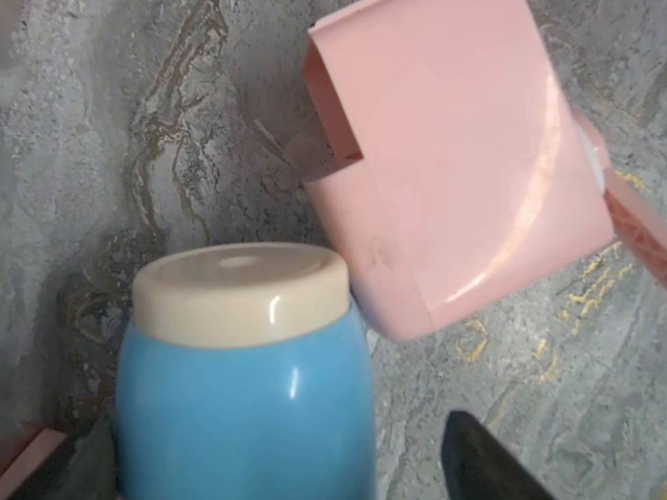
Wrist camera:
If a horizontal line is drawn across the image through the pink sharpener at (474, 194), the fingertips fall below it.
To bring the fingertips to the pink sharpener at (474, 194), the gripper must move 0.04 metres right, 0.04 metres up and 0.03 metres forward.
